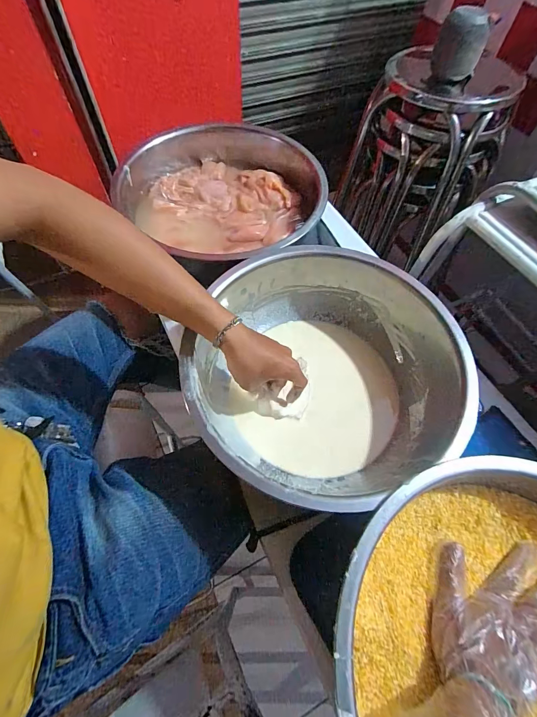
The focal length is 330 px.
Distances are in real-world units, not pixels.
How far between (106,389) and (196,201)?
0.391 meters

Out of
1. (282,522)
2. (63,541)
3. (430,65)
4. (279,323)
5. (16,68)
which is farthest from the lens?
(430,65)

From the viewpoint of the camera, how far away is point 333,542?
1.414 feet

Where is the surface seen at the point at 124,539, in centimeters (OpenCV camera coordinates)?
(-16.3, 20.4, 37.6)

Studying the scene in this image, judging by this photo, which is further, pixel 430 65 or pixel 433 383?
pixel 430 65

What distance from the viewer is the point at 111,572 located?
0.355 m

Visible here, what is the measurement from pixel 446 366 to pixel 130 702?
61.0 centimetres

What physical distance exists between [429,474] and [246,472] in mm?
190

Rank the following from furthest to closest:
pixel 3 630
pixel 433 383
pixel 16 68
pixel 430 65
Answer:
pixel 430 65, pixel 16 68, pixel 433 383, pixel 3 630

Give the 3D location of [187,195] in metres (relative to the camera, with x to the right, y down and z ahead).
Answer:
(-0.159, -0.320, 0.656)

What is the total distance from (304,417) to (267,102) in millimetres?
502

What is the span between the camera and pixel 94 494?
1.301ft

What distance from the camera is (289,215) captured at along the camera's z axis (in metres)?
0.636

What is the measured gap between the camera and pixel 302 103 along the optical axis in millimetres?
556

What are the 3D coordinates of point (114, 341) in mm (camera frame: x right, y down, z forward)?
(-284, -31, 615)

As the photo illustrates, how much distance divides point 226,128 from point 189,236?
277 millimetres

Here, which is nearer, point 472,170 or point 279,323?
point 279,323

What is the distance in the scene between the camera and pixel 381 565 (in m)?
0.351

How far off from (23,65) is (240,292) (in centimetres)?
66.3

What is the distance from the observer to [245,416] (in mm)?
570

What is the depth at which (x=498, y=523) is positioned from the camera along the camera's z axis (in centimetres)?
38.5

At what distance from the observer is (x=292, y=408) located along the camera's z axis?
1.648ft

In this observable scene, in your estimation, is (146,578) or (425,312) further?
(425,312)
